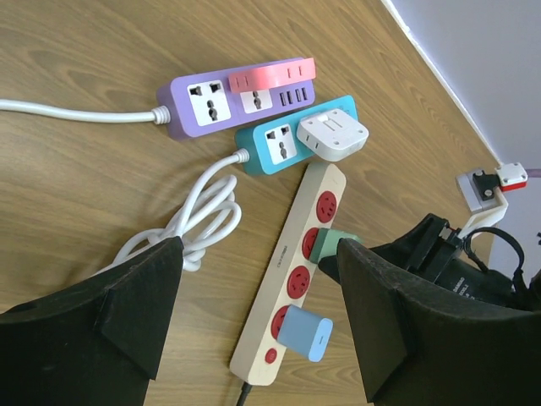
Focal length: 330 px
Q: Estimate depth: the point at 257,190. Measure in m. Return JSON.
A: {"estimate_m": 0.353}
Q: The point at 482,283 — depth (m)? Return JSON.
A: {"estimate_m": 0.264}
Q: Find which of the point at 391,357 and the point at 84,242 lies farther from the camera. Return JSON.
A: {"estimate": "point at 84,242"}
Q: Give the 3D distance separating the point at 303,176 and the point at 357,386. Measure in m. Return JSON.
A: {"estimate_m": 0.332}
Q: Please report the distance between the lens and the point at 357,386. Measure in m. Return JSON.
A: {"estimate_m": 0.490}
